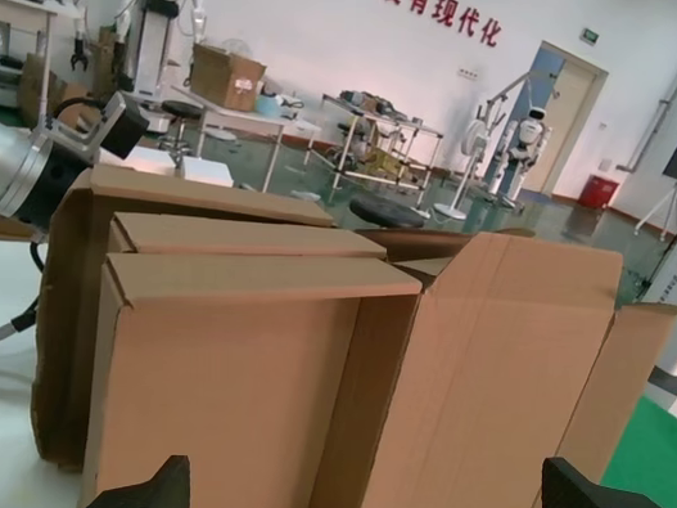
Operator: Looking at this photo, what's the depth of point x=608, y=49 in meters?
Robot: Point x=608, y=49 sits about 6.53 m away.
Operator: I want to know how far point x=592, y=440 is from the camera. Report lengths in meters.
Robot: Roughly 0.42 m.
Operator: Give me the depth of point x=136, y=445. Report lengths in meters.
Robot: I'd estimate 0.29 m.
